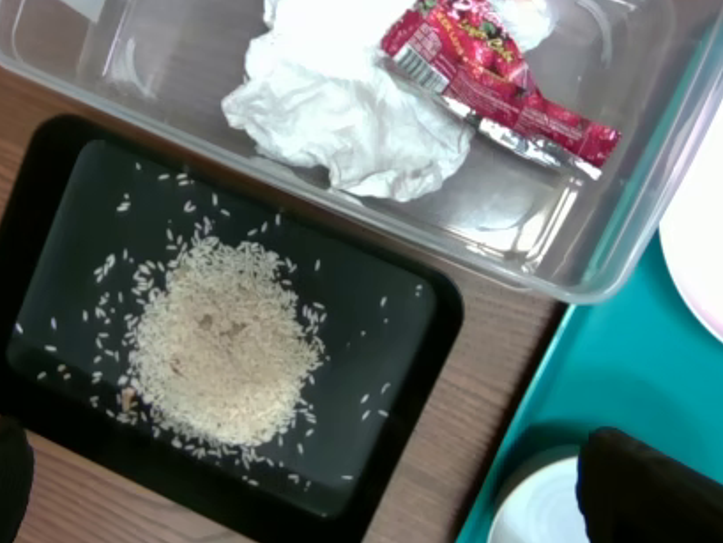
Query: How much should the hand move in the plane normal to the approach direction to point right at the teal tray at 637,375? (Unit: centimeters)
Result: right by 19.5; down by 14.4
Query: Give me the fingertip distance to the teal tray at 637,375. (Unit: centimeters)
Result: 31.4
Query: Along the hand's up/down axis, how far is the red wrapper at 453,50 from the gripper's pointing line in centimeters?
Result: up by 3.1
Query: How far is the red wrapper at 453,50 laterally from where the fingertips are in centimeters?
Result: right by 8.0
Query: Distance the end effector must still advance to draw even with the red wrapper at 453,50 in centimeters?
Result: 25.8
